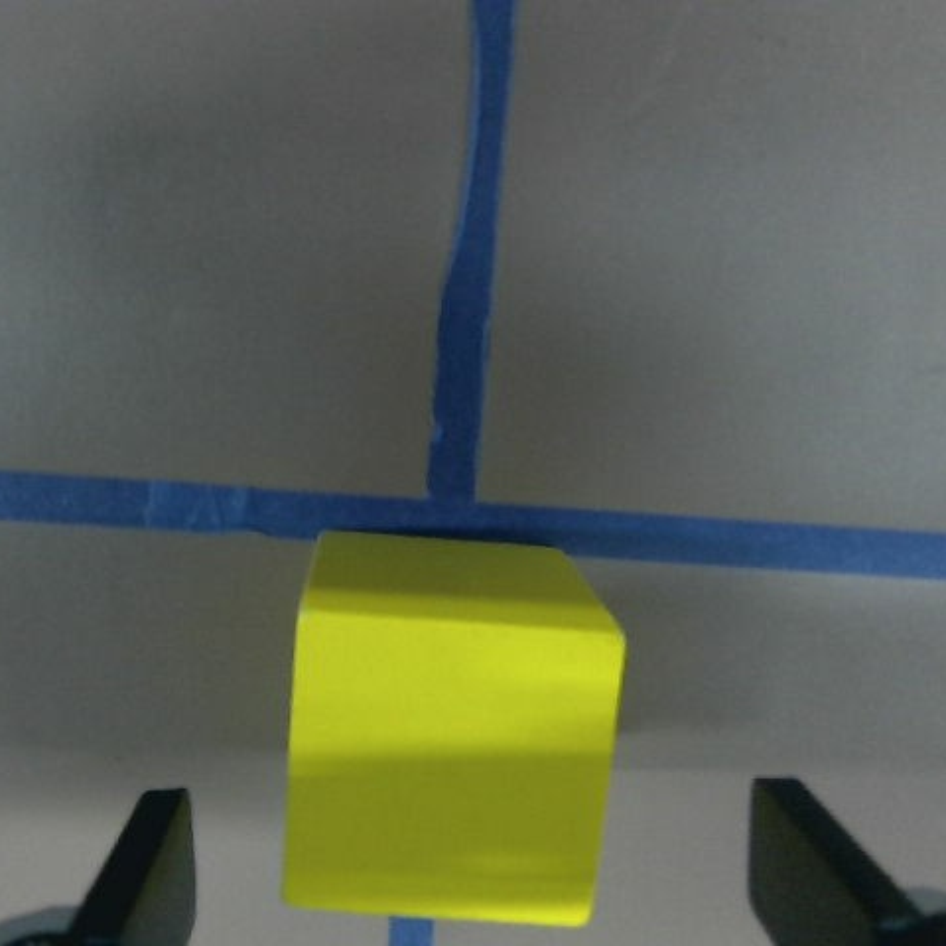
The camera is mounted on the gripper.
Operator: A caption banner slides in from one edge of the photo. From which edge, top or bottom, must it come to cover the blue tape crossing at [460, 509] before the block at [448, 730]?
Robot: Top.
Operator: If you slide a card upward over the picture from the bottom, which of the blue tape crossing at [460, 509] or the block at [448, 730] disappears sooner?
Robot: The block.
